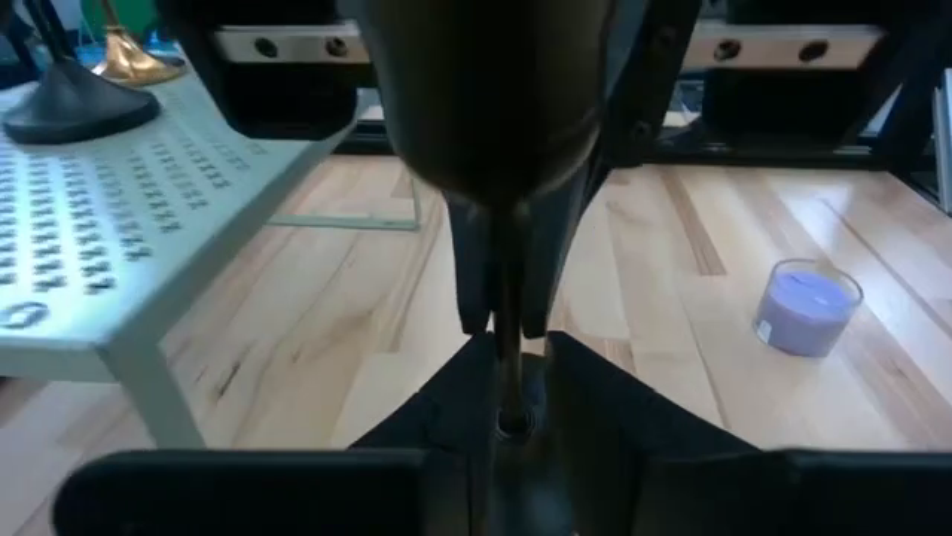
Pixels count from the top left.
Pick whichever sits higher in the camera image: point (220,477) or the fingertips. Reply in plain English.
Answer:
In the camera image, the fingertips appear higher than point (220,477).
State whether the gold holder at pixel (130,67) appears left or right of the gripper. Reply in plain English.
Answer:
To reach the gold holder at pixel (130,67), the hand has to go left.
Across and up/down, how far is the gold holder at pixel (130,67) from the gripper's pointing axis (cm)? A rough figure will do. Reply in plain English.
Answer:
The in-plane displacement from the gripper axis to the gold holder at pixel (130,67) amounts to 23 centimeters to the left and 7 centimeters up.
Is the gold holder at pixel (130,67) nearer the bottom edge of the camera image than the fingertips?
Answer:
No.
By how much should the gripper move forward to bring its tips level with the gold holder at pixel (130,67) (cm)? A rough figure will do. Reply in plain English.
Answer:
The approach-axis offset between the TCP and the gold holder at pixel (130,67) is 23 centimeters.
